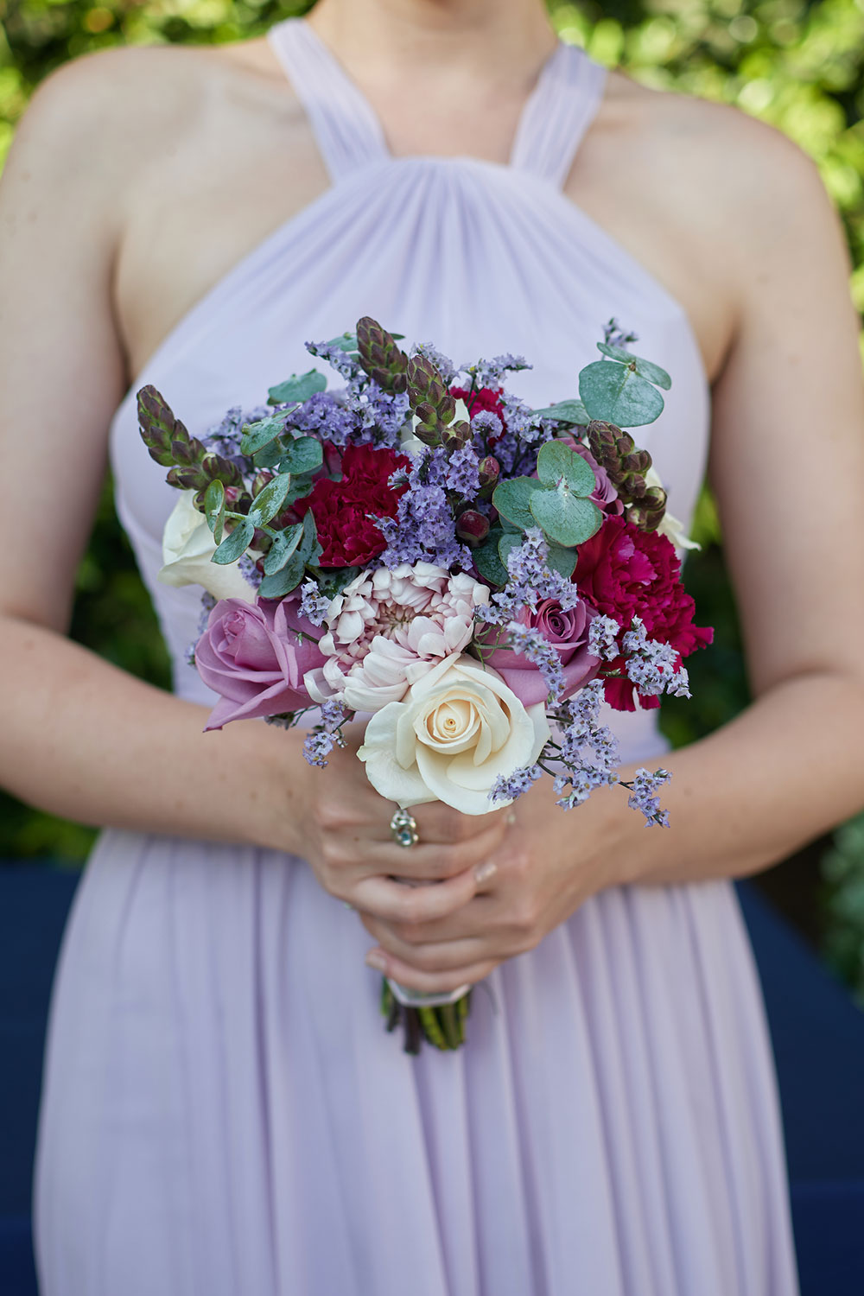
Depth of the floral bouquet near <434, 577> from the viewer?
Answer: 28.8in
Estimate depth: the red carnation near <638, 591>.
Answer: 29.1in
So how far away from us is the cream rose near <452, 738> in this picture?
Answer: 28.5in
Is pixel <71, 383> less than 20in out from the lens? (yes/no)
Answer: no
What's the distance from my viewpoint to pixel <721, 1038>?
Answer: 42.1in
